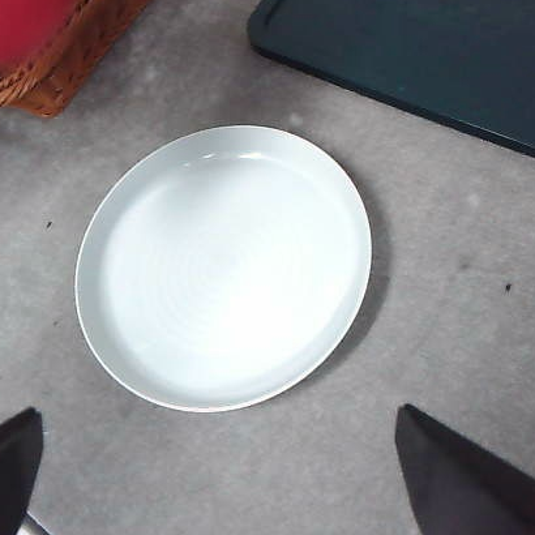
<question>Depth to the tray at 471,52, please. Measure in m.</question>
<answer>0.369 metres.</answer>
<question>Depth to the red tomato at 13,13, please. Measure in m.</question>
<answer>0.239 metres.</answer>
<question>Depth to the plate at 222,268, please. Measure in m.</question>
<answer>0.368 metres.</answer>
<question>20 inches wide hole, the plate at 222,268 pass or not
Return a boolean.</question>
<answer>True</answer>
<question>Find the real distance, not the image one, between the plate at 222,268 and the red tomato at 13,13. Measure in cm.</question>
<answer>18.3 centimetres.</answer>
